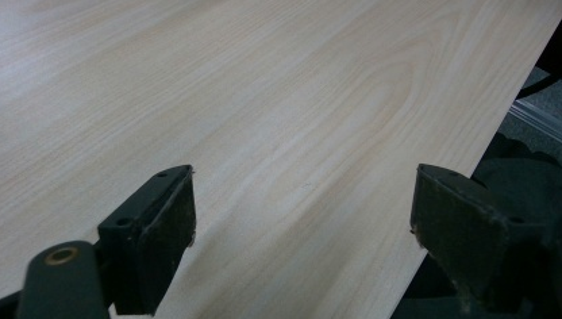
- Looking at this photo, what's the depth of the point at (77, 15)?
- Somewhere near 17.0 centimeters.
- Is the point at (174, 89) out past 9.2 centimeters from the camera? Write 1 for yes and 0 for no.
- 1
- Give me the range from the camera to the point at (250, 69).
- Its depth is about 16.3 centimeters.
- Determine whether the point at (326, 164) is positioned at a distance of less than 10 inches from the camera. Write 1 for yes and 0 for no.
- 1
